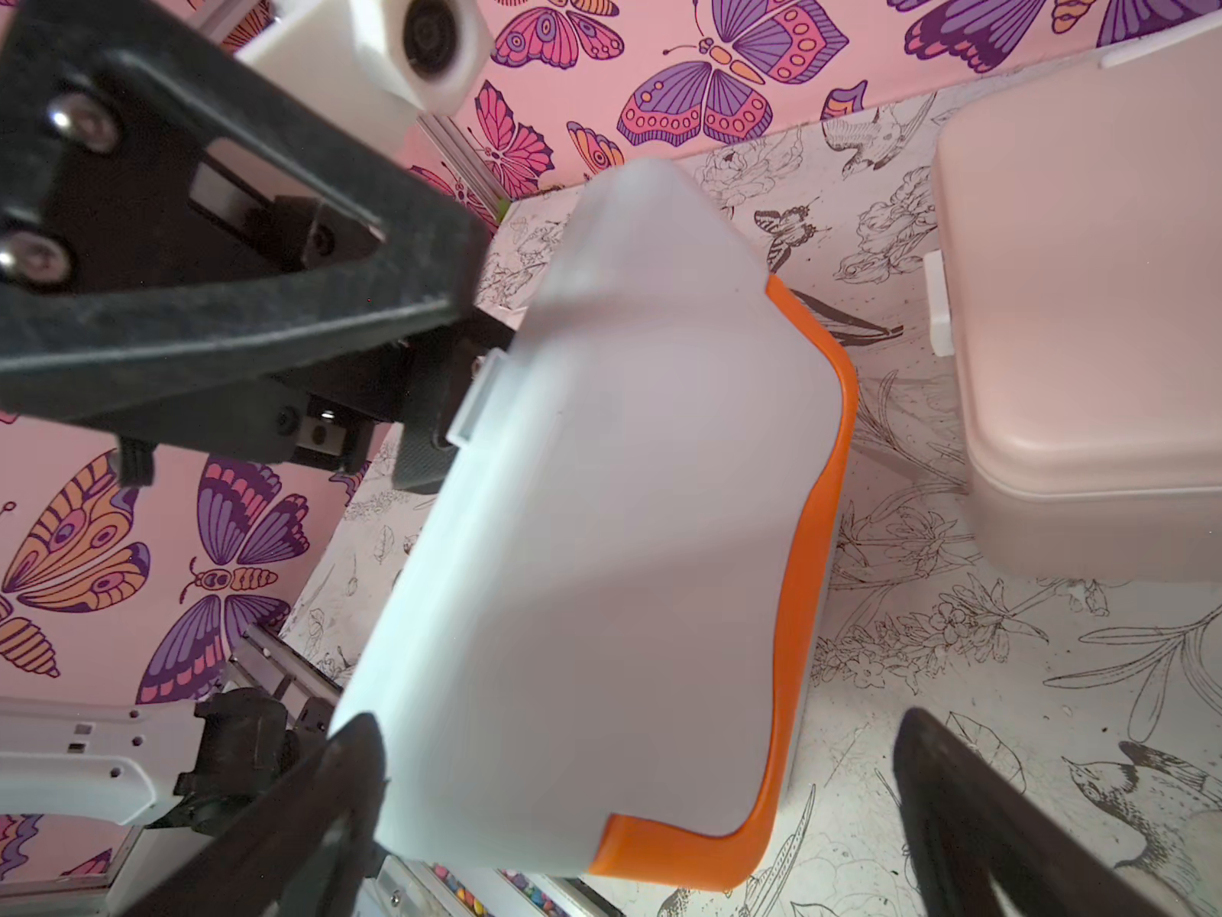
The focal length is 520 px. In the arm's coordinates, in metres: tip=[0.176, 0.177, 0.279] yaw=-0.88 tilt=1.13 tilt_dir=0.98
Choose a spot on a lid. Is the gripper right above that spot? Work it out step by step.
Lid: at (1160, 208)
Where the gripper would land: (885, 795)
Offset right in the image ≈ 0.173 m
Offset up in the image ≈ 0.184 m
Image right, in the arm's axes = (cos(yaw), sin(yaw)) = (cos(-0.88), sin(-0.88)) = (0.637, -0.771)
Image up, in the arm's axes = (-sin(yaw), cos(yaw)) = (0.771, 0.637)
Move = offset right × image right + offset up × image up = 0.173 × (0.637, -0.771) + 0.184 × (0.771, 0.637) = (0.252, -0.016) m
Goal = tip + move = (0.176, 0.177) + (0.252, -0.016) = (0.428, 0.161) m
Distance to move = √(0.252² + (-0.016)²) = 0.253 m
Lined up (within 0.02 m)? 0.253 ≥ 0.02, so no
